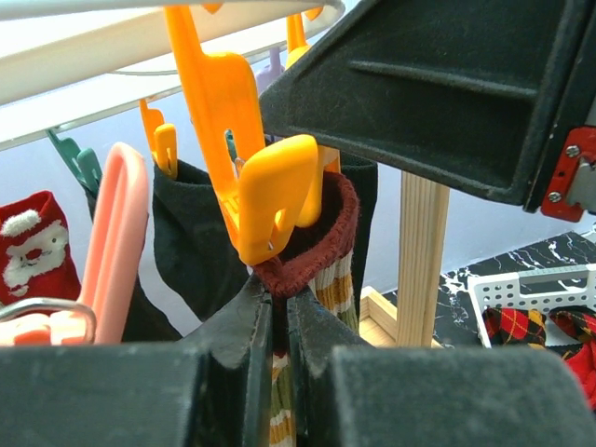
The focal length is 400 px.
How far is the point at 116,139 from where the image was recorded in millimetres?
453

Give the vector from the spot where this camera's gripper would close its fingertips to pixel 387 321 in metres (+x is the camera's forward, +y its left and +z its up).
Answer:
(0.427, -0.135, -0.121)

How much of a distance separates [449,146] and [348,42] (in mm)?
41

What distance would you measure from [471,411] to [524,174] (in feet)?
0.25

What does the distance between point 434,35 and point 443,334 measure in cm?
55.0

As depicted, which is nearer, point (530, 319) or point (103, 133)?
point (103, 133)

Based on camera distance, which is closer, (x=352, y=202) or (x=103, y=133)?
(x=352, y=202)

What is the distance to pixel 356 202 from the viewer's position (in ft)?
0.46

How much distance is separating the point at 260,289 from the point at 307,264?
0.02 meters

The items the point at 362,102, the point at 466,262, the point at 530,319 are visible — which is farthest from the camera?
the point at 466,262

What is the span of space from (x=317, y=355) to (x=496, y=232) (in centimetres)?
69.2

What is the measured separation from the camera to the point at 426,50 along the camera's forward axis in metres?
0.10

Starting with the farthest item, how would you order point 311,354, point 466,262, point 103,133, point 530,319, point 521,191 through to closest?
point 466,262 → point 530,319 → point 103,133 → point 521,191 → point 311,354

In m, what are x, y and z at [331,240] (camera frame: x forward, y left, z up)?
(0.129, -0.011, -0.006)

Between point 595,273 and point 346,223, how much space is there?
0.53 metres

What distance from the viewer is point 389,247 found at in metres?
0.64

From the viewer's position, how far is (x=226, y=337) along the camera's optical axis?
0.269 ft

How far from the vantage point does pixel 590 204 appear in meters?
0.08

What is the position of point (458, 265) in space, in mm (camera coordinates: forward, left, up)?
(691, -273, -72)

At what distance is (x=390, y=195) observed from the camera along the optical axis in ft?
1.95

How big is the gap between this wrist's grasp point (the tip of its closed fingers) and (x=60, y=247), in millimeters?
270

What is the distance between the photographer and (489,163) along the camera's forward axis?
104 mm

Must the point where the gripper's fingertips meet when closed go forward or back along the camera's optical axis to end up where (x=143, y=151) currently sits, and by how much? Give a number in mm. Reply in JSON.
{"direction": "forward", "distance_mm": 320}

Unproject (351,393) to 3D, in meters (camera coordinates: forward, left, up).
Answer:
(0.031, -0.004, -0.013)

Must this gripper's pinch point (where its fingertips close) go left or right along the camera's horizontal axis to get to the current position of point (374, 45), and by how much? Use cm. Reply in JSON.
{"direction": "right", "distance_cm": 2.8}

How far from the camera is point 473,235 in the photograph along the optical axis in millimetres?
670

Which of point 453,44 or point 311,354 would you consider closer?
point 311,354
